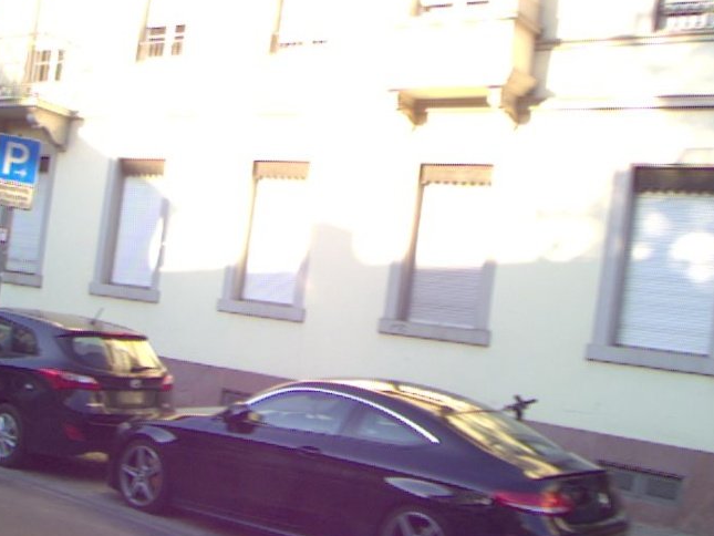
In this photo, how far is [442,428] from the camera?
792 cm

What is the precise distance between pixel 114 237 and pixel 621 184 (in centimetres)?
801

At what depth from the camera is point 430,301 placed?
13.5 metres

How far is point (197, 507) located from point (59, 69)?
11.2 meters

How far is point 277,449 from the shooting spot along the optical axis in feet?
27.5

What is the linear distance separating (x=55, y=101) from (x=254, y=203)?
497 cm

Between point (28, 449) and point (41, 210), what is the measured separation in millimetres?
8362

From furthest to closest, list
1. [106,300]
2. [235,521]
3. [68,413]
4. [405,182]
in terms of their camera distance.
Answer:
[106,300], [405,182], [68,413], [235,521]

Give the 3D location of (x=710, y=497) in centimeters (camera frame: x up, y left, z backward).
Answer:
(-223, -353, -1115)

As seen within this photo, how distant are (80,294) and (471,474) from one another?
34.9ft

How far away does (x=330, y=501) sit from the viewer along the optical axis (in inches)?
318

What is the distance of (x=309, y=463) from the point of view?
26.9ft

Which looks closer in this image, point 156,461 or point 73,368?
point 156,461

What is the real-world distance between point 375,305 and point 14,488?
220 inches

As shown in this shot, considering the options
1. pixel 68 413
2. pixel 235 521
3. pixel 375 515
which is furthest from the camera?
pixel 68 413

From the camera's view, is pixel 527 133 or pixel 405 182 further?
pixel 405 182

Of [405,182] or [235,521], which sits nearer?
[235,521]

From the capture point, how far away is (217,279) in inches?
602

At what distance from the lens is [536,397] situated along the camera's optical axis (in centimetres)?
1238

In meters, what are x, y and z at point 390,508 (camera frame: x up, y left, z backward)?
(-1.68, -0.23, -7.84)

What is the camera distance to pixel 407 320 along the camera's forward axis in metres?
13.6

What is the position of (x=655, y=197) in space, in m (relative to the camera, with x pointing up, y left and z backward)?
(0.70, -3.19, -12.12)

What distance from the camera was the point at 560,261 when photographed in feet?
40.9
